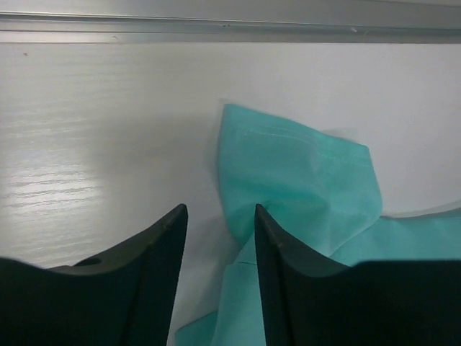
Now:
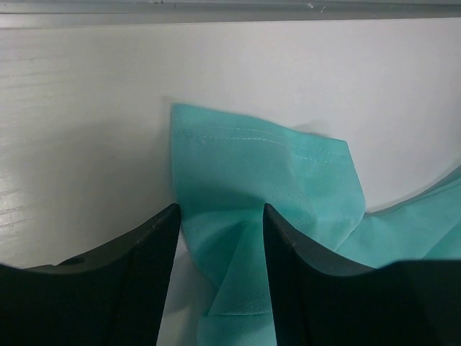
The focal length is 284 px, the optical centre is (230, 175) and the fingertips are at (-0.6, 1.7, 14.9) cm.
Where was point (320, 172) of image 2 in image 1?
[341, 170]
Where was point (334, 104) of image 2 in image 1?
[366, 116]
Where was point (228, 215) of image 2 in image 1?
[258, 193]
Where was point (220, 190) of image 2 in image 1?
[254, 173]
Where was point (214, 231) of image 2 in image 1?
[245, 204]
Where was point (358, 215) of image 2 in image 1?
[374, 214]
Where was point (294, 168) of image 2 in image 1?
[318, 164]
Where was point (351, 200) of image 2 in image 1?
[368, 199]
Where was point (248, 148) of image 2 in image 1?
[280, 143]
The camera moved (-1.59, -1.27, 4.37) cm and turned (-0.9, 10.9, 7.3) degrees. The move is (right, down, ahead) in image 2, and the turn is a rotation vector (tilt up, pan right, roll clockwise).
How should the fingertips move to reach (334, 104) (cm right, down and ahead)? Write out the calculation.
Same point in image 1: (366, 116)
Lens distortion: small
With the camera's turn undone = (366, 116) rotated by (0.9, -10.9, -7.3) degrees = (297, 103)
Parallax in x = 297 - 334 = -37 px
Pixels from centre = 297 - 230 = 67 px
Depth = (focal length * move right - pixels from centre * move ahead) / parallax = (284 * (-1.59) - 67 * 4.37) / (-37) = (-451.56 - 292.79) / (-37) = -744.35 / (-37) = 20.1 cm
Right of the camera = (x - centre x) * depth / focal length = (334 - 230) * 20.1 / 284 = 7.4 cm
Down from the camera = (y - centre y) * depth / focal length = (104 - 175) * 20.1 / 284 = -5.0 cm
Offset = (right, down, depth) - fingertips = (7.4, -5.0, 20.1) - (-0.6, 1.7, 14.9) = (8.0, -6.7, 5.2) cm
If I closed now, would that point be between the fingertips? no
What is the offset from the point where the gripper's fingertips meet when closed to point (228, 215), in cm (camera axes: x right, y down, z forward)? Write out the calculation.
Same point in image 1: (258, 193)
Lens distortion: small
With the camera's turn undone = (258, 193) rotated by (0.9, -10.9, -7.3) degrees = (206, 188)
Parallax in y = 188 - 215 = -27 px
Pixels from centre = 188 - 175 = 13 px
Depth = (focal length * move down - pixels from centre * move ahead) / parallax = (284 * (-1.27) - 13 * 4.37) / (-27) = (-360.68 - 56.81) / (-27) = -417.49 / (-27) = 15.5 cm
Right of the camera = (x - centre x) * depth / focal length = (228 - 230) * 15.5 / 284 = -0.1 cm
Down from the camera = (y - centre y) * depth / focal length = (215 - 175) * 15.5 / 284 = 2.2 cm
Offset = (right, down, depth) - fingertips = (-0.1, 2.2, 15.5) - (-0.6, 1.7, 14.9) = (0.5, 0.5, 0.6) cm
If I closed now, would that point be between the fingertips? yes
